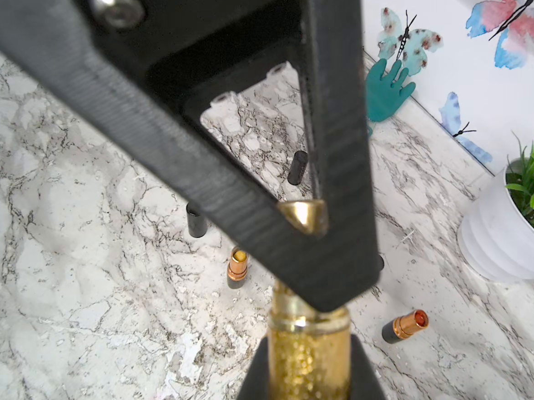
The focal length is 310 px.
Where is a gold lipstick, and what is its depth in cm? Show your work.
Location: (308, 374)
Opposite edges: (269, 368), (350, 367)
Size in pixels = √((350 - 269)² + (368 - 367)²) = 81 px
Real size ≈ 1.9 cm
Distance from the camera = focal length × real size / size in pixels = 310 × 1.9 / 81 = 7.3 cm
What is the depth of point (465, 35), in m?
0.528
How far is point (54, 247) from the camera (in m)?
0.302
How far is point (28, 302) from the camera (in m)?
0.273
